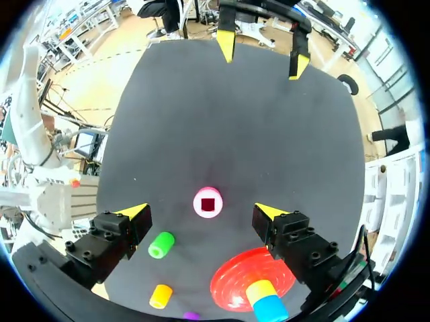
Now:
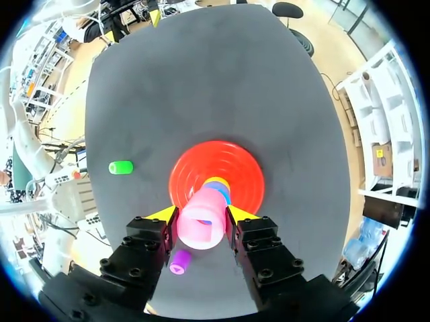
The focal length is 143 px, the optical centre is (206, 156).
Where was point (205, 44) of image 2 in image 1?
[309, 123]
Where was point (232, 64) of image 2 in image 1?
[324, 168]
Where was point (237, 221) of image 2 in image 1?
on the gripper
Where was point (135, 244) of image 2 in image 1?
on the gripper
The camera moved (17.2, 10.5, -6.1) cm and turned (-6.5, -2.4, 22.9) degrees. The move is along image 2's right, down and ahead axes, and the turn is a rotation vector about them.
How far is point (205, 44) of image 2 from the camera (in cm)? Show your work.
Match in image 1: (309, 123)
Lens distortion: too large to triangulate
Estimated depth ≈ 26.7 cm
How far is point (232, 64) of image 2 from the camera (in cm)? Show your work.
Match in image 1: (324, 168)
Lens distortion: too large to triangulate
Estimated depth ≈ 25.7 cm
